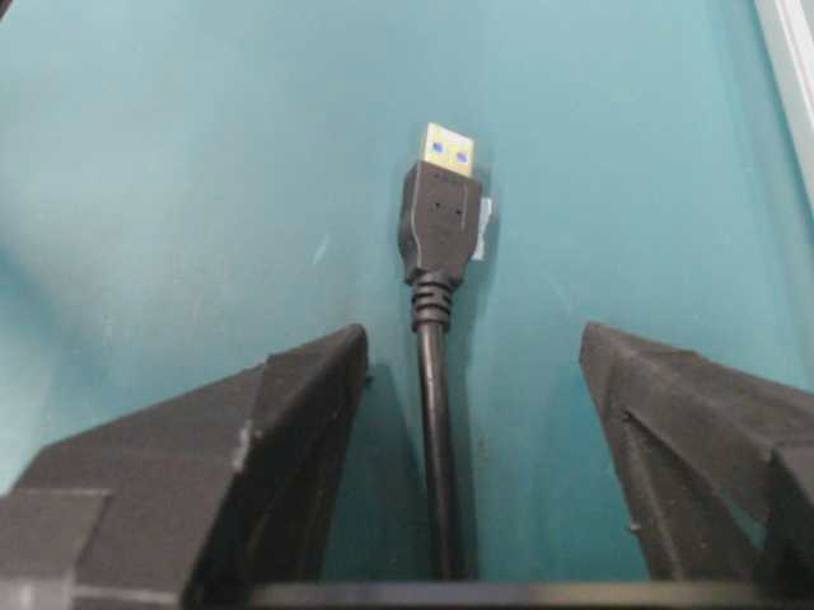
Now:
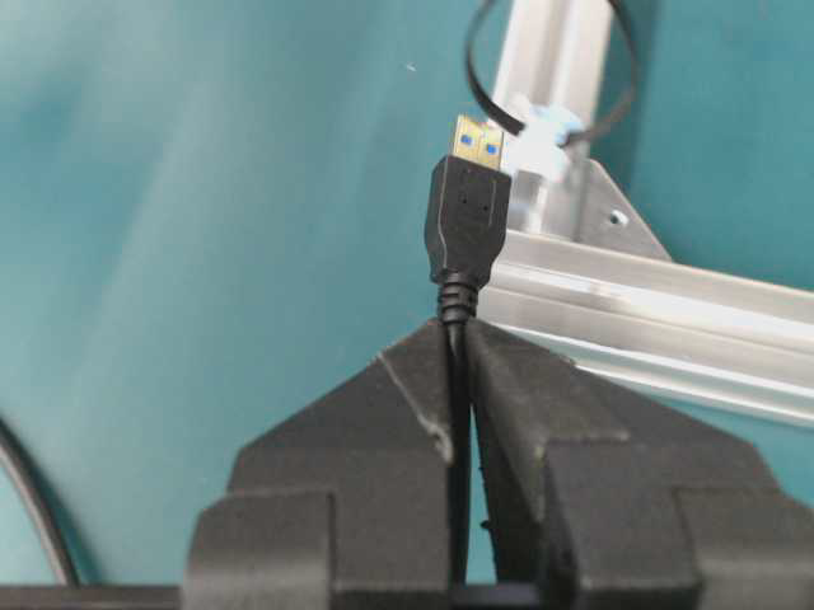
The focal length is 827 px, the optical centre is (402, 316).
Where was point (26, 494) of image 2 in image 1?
out of view
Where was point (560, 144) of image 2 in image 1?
out of view
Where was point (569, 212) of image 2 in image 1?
out of view
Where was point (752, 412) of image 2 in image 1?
out of view
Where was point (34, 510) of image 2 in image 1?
out of view
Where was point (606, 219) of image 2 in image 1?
out of view
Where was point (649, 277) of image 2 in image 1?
out of view
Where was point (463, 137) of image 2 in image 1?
moved
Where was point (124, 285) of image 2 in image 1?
out of view
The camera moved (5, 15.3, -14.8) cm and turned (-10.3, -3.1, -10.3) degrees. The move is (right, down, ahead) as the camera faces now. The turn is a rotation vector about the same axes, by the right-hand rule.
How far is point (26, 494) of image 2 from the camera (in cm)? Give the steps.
Match in image 1: out of view, so can't triangulate
Depth by eye: about 22.4 cm
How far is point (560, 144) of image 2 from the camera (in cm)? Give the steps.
Match in image 1: out of view, so can't triangulate
Depth by eye: about 23.1 cm
